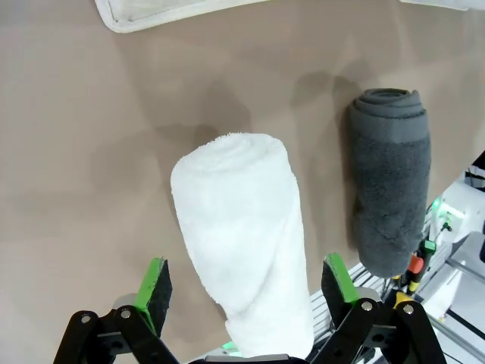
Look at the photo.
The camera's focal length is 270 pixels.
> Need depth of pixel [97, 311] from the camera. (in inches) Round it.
The camera is 8 inches from pixel [97, 311].
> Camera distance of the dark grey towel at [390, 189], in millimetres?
226 millimetres from the camera.
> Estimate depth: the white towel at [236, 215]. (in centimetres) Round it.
Roughly 17 centimetres from the viewpoint.
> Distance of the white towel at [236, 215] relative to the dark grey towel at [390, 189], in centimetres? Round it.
About 15 centimetres apart.
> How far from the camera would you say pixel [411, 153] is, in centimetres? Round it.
Around 21 centimetres.
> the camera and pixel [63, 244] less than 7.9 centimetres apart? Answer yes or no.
no
